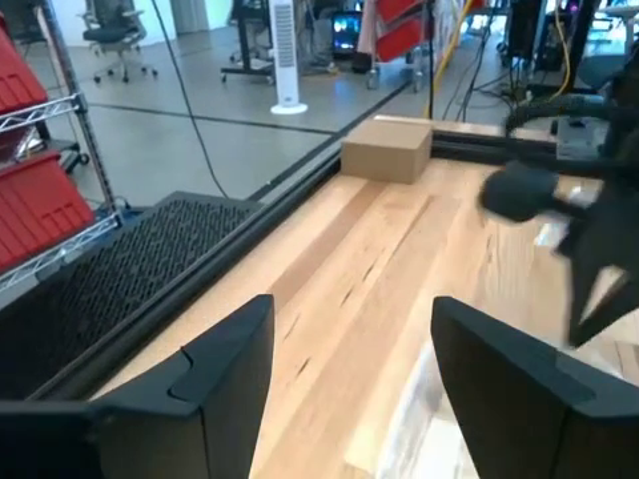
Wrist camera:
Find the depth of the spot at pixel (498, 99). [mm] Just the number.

3240

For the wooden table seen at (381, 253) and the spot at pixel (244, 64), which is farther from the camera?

spot at pixel (244, 64)

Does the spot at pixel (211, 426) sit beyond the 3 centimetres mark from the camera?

yep

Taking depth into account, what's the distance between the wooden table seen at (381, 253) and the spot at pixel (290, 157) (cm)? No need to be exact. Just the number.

229

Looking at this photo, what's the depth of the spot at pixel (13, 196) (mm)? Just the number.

1068

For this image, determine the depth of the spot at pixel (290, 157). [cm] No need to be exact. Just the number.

267

